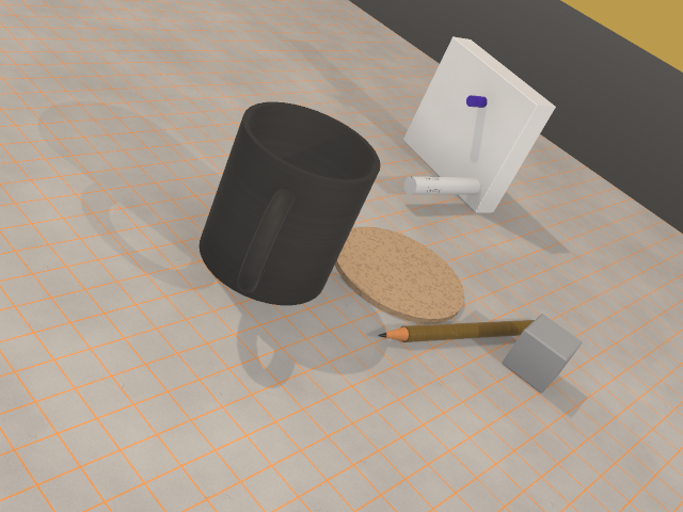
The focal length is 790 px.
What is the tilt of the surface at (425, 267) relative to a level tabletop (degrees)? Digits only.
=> 0
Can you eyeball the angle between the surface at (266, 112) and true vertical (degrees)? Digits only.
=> 0
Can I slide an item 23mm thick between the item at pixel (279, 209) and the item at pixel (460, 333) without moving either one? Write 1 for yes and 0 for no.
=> 1
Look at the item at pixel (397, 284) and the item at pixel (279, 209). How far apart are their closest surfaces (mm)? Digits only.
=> 9
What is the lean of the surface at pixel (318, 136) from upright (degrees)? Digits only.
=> 0
